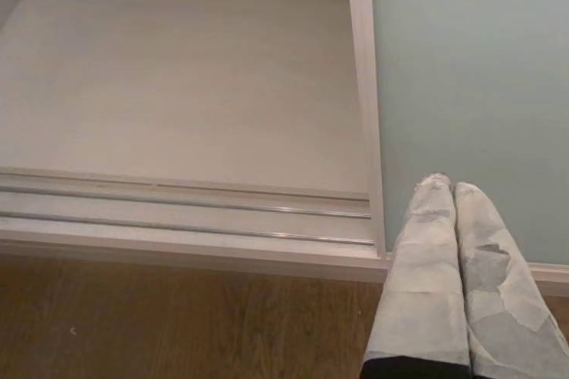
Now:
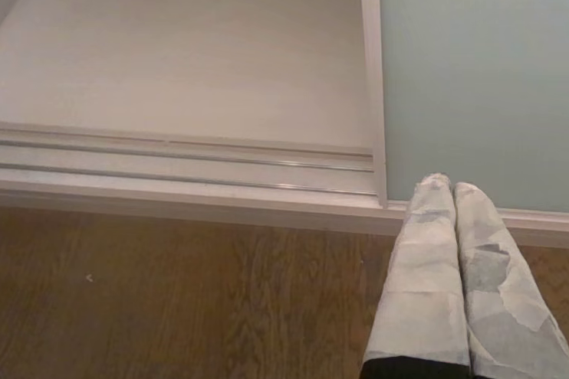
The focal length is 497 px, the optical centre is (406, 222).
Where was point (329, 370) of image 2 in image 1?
out of view
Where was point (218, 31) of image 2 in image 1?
[209, 65]
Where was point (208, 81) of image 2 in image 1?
[198, 119]
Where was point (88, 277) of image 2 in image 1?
[72, 330]
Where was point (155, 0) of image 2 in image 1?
[143, 31]
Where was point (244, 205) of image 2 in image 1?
[235, 254]
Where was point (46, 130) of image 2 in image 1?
[28, 173]
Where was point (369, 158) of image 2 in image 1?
[365, 202]
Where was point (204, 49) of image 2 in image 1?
[194, 84]
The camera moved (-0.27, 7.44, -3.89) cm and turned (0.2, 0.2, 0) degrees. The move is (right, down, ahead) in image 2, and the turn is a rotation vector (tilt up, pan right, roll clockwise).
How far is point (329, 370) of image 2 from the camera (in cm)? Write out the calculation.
Same point in image 1: out of view, so can't triangulate
Depth by eye ≈ 69.1 cm
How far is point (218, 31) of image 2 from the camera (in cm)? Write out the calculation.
Same point in image 1: (209, 65)
Lens distortion: small
With the camera's turn undone = (209, 65) rotated by (-0.2, -0.2, 0) degrees = (207, 67)
Disparity in y = 67 - 31 = 36 px
Pixels from centre = 67 - 222 = -155 px
Depth = (focal length · move down - pixels from centre · move ahead) / disparity = (497 · 7.44 - (-155) · (-3.89)) / 36 = (3697.68 - 602.95) / 36 = 3094.73 / 36 = 86.0 cm
